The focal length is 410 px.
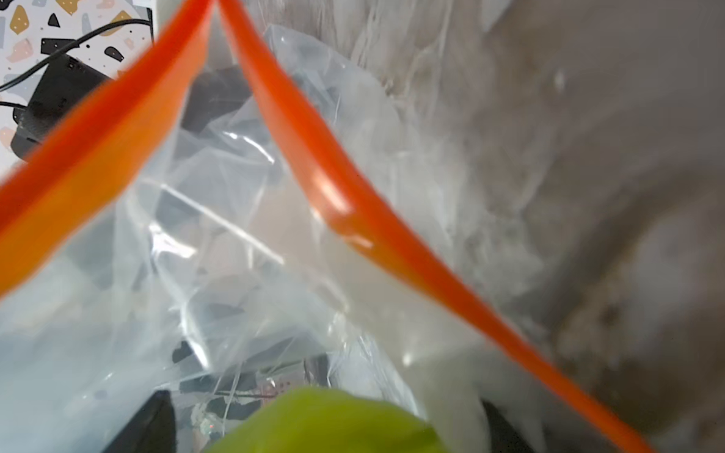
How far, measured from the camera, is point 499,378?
3.67 inches

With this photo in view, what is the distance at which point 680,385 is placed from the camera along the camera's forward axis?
57 millimetres

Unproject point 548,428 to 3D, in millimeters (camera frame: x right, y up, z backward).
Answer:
(34, -34, -84)

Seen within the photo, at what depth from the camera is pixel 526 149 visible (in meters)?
0.073

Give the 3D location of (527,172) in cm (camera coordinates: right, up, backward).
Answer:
(2.8, 0.9, -7.4)

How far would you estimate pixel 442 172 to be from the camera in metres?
0.103

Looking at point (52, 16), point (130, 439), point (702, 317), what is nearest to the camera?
point (702, 317)

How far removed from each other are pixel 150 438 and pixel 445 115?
0.089 m

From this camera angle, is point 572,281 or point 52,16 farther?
point 52,16

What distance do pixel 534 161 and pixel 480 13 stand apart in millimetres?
28

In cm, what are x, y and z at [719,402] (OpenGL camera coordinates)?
(4.0, -1.8, -5.3)

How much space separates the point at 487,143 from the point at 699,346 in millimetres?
43

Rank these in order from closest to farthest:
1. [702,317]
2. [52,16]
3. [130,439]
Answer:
[702,317] < [130,439] < [52,16]

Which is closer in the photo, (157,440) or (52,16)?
(157,440)

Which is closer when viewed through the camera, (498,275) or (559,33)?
(559,33)

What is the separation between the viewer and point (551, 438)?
0.084m

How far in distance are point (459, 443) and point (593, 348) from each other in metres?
0.034

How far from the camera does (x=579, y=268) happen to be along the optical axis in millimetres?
69

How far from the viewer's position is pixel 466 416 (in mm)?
92

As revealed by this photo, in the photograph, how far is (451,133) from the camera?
0.312 ft

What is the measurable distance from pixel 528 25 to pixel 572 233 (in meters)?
0.031

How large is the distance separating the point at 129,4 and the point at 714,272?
0.780 metres

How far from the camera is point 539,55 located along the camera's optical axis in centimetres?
6.5
